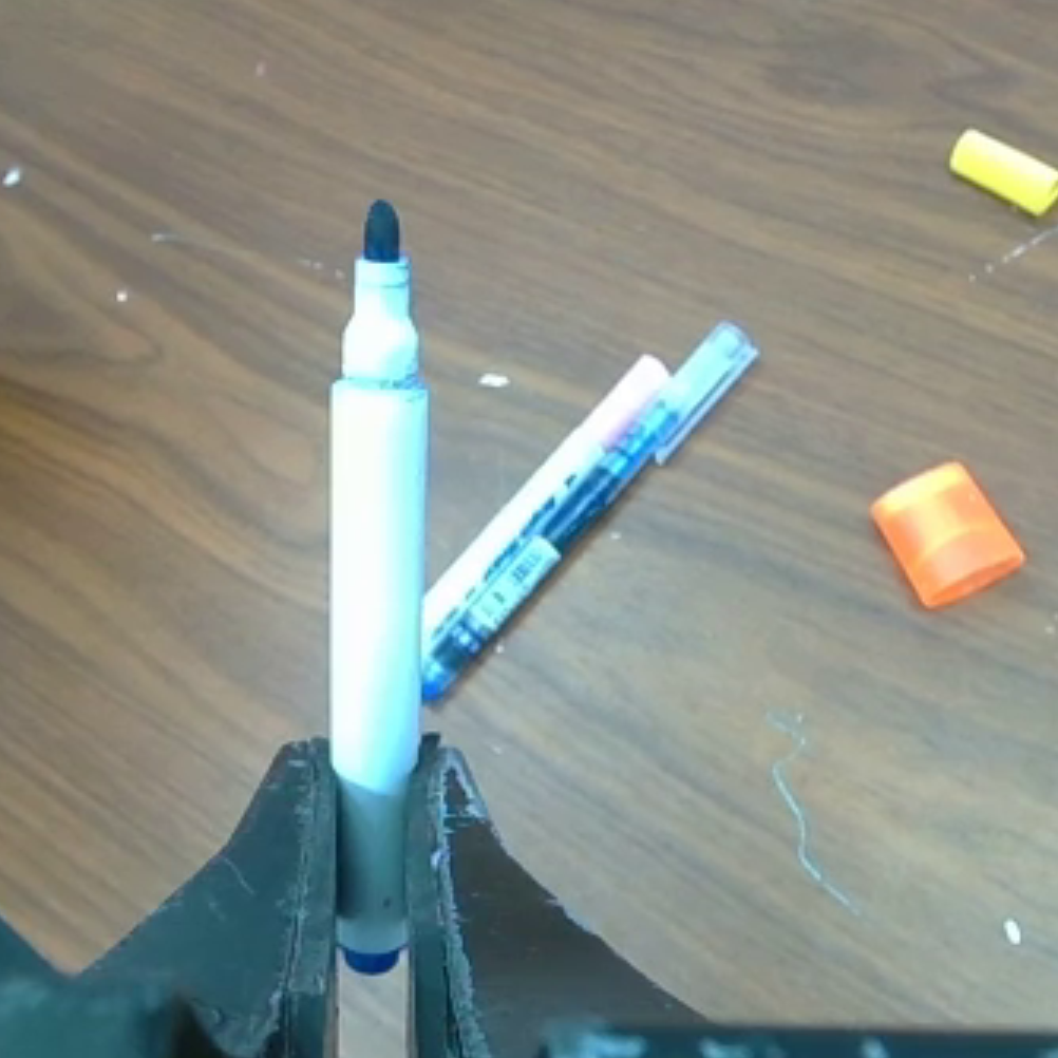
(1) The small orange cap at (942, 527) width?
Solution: 26 mm
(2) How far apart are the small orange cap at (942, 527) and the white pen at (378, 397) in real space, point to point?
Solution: About 250 mm.
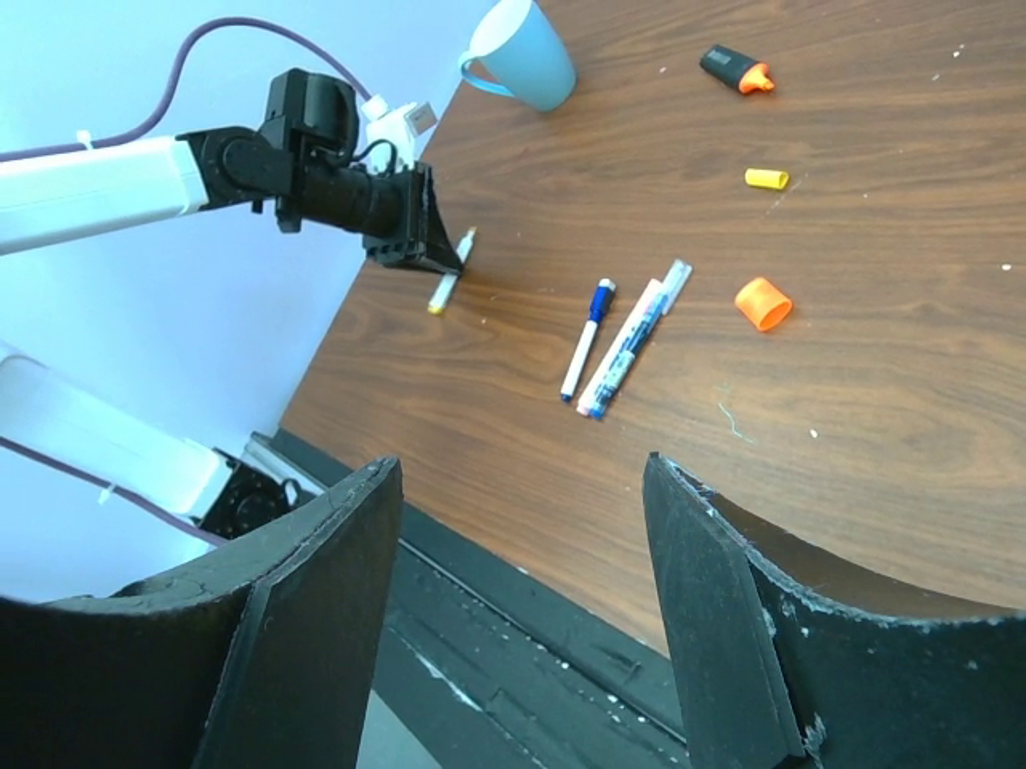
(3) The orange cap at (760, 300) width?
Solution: 36 mm
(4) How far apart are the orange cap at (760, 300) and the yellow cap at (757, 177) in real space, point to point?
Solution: About 119 mm.
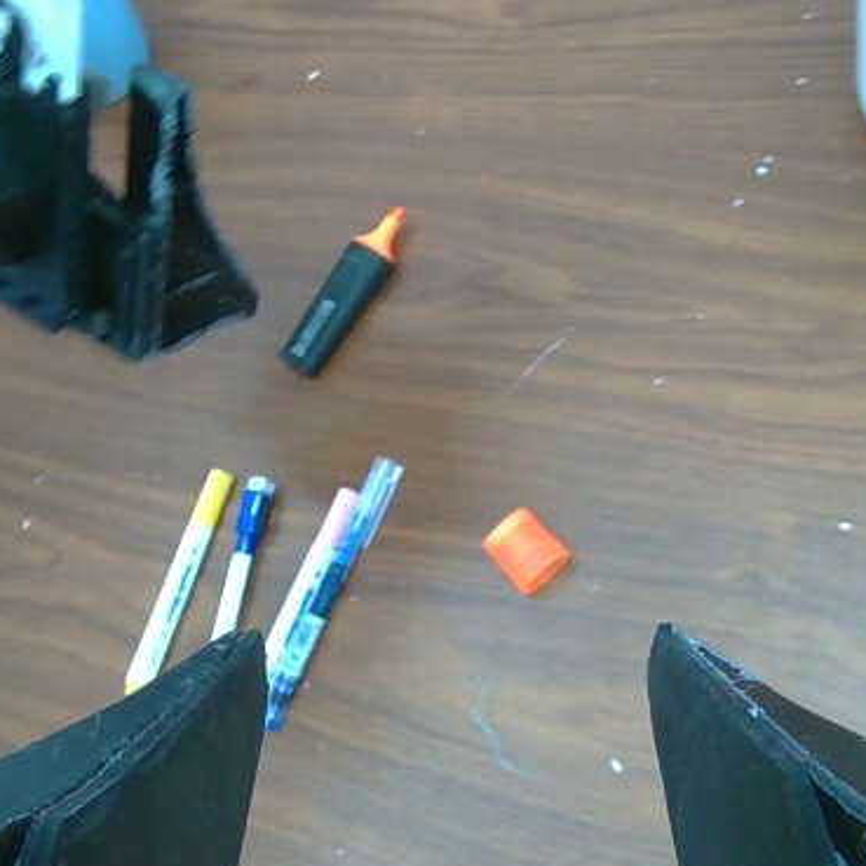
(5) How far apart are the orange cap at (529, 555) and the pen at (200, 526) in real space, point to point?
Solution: About 176 mm.
